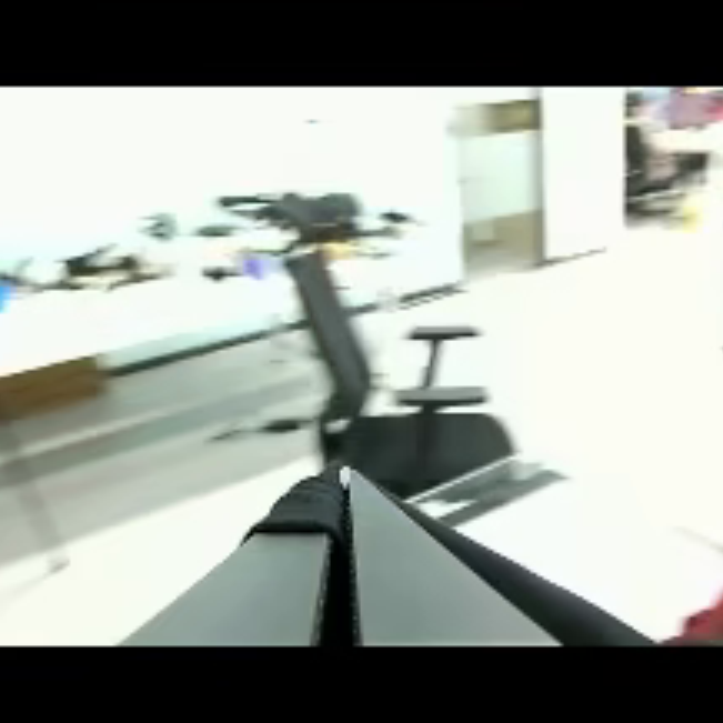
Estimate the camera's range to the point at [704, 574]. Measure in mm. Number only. 1223
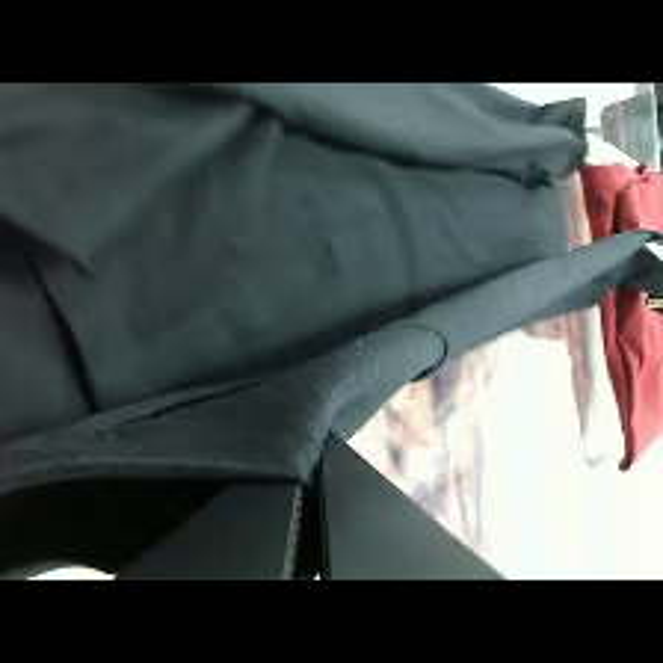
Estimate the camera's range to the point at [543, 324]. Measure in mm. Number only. 678
